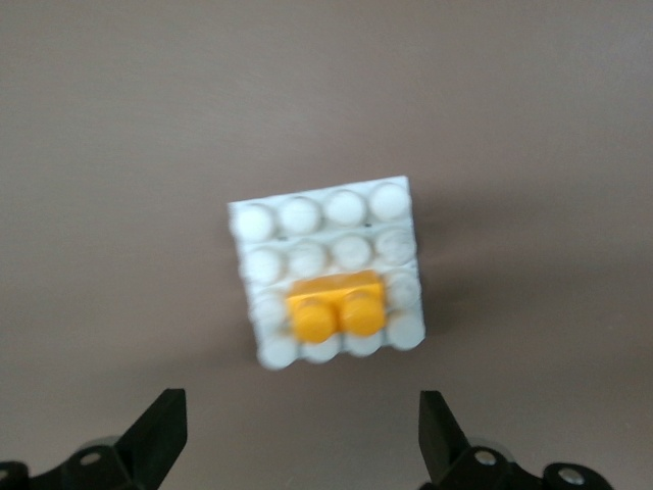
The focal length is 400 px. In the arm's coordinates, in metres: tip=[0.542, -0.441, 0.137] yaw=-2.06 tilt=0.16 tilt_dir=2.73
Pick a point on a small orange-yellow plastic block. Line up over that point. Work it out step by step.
Small orange-yellow plastic block: pixel (328, 305)
Where the gripper would land: (311, 316)
Error right in the image ≈ 0.010 m
Error up in the image ≈ 0.004 m
Image right, in the arm's axes = (cos(yaw), sin(yaw)) = (cos(-2.06), sin(-2.06)) = (-0.470, -0.883)
Image up, in the arm's axes = (-sin(yaw), cos(yaw)) = (0.883, -0.470)
Move = error right × image right + error up × image up = 0.010 × (-0.470, -0.883) + 0.004 × (0.883, -0.470) = (-0.001, -0.011) m
New position = tip + move = (0.542, -0.441) + (-0.001, -0.011) = (0.541, -0.452) m
Distance to move = √((-0.001)² + (-0.011)²) = 0.011 m
Lined up before the move (within 0.02 m)? 0.011 < 0.02, so yes
